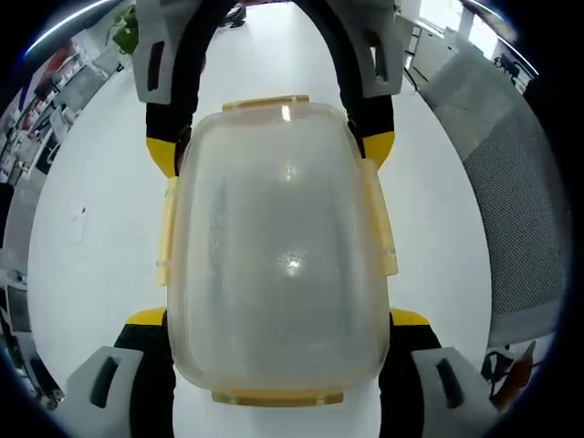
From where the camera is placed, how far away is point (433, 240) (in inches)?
5.87

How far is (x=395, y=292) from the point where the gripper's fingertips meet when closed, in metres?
0.098

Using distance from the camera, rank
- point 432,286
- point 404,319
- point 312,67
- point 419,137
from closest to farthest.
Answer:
point 404,319
point 432,286
point 419,137
point 312,67

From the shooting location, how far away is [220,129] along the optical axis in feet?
0.469

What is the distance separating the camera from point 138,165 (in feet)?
0.662

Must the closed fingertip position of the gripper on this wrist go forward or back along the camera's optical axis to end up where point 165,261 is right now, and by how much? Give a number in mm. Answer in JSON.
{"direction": "back", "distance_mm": 26}

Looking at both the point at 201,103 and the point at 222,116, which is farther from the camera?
the point at 201,103

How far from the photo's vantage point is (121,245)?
166 millimetres

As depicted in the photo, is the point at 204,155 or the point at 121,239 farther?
the point at 121,239

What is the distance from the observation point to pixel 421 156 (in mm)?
181

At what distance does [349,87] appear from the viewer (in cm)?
8.3

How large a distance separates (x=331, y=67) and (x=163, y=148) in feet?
0.990

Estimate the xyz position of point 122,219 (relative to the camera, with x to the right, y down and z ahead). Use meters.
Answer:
(-0.203, -0.001, 0.177)

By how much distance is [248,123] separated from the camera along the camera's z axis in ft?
0.472

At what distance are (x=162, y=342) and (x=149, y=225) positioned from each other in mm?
153

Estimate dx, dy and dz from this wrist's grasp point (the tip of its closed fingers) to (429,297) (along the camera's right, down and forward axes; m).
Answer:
(0.136, 0.021, 0.008)

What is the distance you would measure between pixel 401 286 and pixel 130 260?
10.72 inches

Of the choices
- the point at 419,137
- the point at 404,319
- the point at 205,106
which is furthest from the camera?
the point at 205,106

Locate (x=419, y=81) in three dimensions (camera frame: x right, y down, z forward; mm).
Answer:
(251, -262, 224)

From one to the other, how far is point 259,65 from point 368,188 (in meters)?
0.310

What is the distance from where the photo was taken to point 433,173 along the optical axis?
0.173 meters

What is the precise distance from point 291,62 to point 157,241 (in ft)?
1.130

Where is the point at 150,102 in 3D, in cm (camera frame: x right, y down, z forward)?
(-7.8, -6.8, 7.5)

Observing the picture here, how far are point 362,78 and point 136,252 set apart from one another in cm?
24.6

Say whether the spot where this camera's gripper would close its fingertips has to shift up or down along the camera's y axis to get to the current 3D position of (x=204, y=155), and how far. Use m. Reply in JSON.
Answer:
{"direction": "up", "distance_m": 0.103}

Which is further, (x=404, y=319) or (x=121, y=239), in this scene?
(x=121, y=239)

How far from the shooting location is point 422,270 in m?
0.141
